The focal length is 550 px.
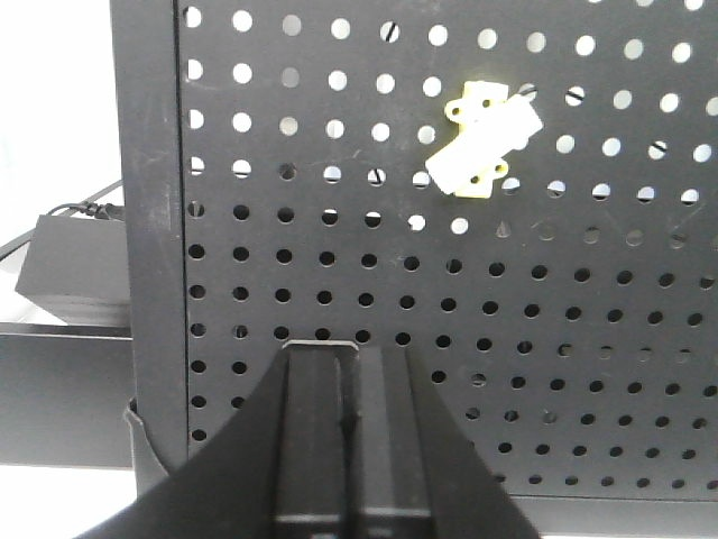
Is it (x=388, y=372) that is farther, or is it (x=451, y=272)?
(x=451, y=272)

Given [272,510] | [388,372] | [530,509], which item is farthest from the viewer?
[530,509]

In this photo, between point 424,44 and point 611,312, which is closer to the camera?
point 424,44

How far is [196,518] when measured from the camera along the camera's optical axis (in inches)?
2.46

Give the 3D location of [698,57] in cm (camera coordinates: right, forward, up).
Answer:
(11.3, 17.8, 6.0)

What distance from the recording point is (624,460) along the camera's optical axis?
0.755 feet

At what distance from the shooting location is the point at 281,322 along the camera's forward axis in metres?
0.208

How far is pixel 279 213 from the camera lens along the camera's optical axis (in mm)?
197

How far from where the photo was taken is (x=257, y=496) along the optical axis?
0.221 feet

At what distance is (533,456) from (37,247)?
0.234 m

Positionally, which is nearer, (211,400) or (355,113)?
(355,113)

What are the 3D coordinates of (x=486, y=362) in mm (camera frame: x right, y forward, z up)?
(54, 213, -45)

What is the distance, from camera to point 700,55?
178mm

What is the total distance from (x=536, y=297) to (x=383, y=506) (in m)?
0.148

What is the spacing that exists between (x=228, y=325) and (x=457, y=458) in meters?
0.143

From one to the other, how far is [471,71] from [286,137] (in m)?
0.064

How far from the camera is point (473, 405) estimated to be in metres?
0.219

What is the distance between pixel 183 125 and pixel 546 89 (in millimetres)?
119

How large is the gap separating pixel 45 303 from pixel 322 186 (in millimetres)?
150

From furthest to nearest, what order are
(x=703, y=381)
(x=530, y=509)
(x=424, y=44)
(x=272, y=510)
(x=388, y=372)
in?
(x=530, y=509) > (x=703, y=381) > (x=424, y=44) > (x=388, y=372) > (x=272, y=510)

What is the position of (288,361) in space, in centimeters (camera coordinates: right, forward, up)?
(-1.1, 10.5, -2.2)

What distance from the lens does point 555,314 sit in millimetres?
206

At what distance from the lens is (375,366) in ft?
0.332
